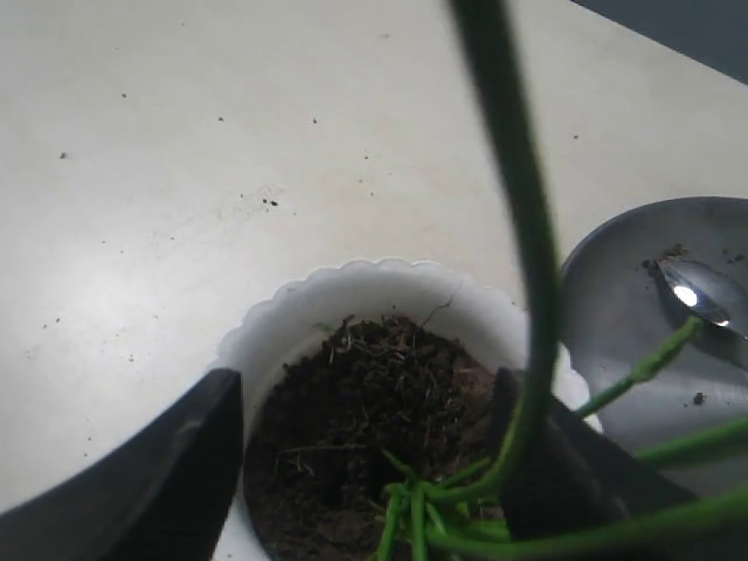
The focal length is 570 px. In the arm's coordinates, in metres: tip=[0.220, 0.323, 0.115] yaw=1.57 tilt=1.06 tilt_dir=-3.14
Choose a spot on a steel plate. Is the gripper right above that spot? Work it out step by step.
Steel plate: at (620, 304)
Going straight down, the gripper lands at: (366, 523)
Offset right in the picture ≈ 0.127 m
Offset up in the picture ≈ 0.115 m
Picture right, in the arm's axes = (cos(yaw), sin(yaw)) = (cos(1.57), sin(1.57)) = (0.001, 1.000)
Picture up, in the arm's axes = (-sin(yaw), cos(yaw)) = (-1.000, 0.001)
Move = offset right × picture right + offset up × picture up = 0.127 × (0.001, 1.000) + 0.115 × (-1.000, 0.001) = (-0.115, 0.127) m
New position = tip + move = (0.220, 0.323) + (-0.115, 0.127) = (0.105, 0.450) m
Distance to move = √((-0.115)² + 0.127²) = 0.171 m
Lined up (within 0.02 m)? 0.171 ≥ 0.02, so no
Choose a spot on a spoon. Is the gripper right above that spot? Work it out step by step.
Spoon: at (701, 293)
Going straight down, the gripper lands at: (366, 523)
Offset right in the picture ≈ 0.167 m
Offset up in the picture ≈ 0.119 m
Picture right, in the arm's axes = (cos(yaw), sin(yaw)) = (cos(1.57), sin(1.57)) = (0.001, 1.000)
Picture up, in the arm's axes = (-sin(yaw), cos(yaw)) = (-1.000, 0.001)
Move = offset right × picture right + offset up × picture up = 0.167 × (0.001, 1.000) + 0.119 × (-1.000, 0.001) = (-0.119, 0.167) m
New position = tip + move = (0.220, 0.323) + (-0.119, 0.167) = (0.101, 0.490) m
Distance to move = √((-0.119)² + 0.167²) = 0.205 m
Lined up (within 0.02 m)? 0.205 ≥ 0.02, so no
